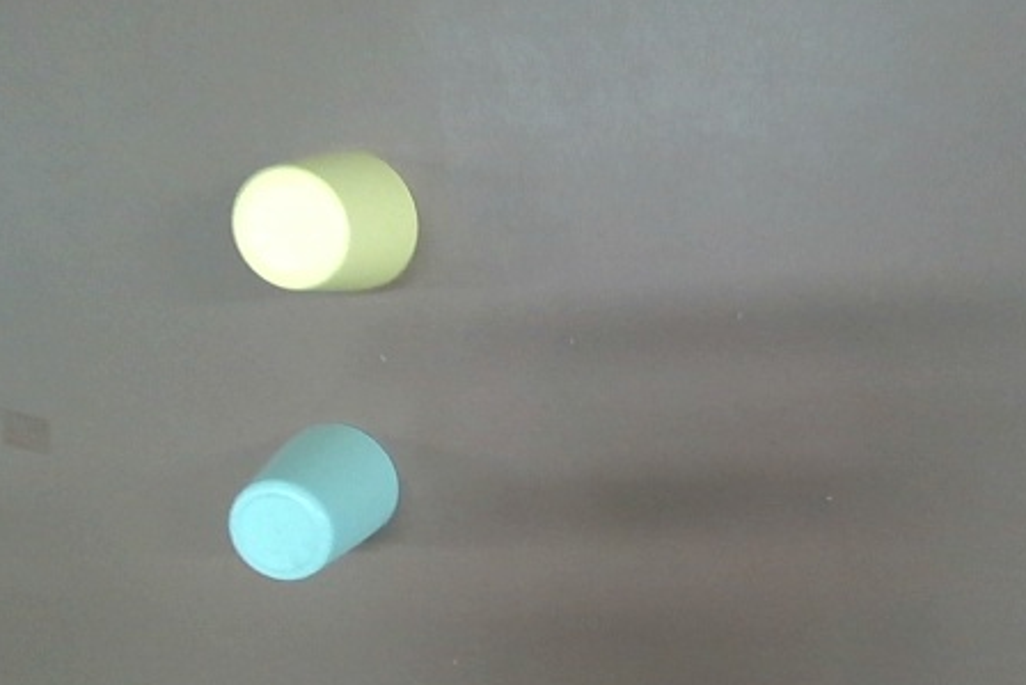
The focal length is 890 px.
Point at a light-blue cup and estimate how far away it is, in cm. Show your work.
Location: (328, 489)
Edges: (242, 554), (381, 449)
Size in pixels = √((381 − 242)² + (554 − 449)²) = 174 px
True size ≈ 9.8 cm
Depth = focal length × true size ÷ size in pixels = 890 × 9.8 ÷ 174 = 50.1 cm
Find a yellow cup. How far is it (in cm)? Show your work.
Location: (321, 223)
Edges: (318, 157), (331, 290)
Size in pixels = √((331 − 318)² + (290 − 157)²) = 134 px
True size ≈ 6.3 cm
Depth = focal length × true size ÷ size in pixels = 890 × 6.3 ÷ 134 = 41.8 cm
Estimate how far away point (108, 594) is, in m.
0.58
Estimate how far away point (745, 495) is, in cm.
51.8
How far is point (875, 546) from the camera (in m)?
0.52
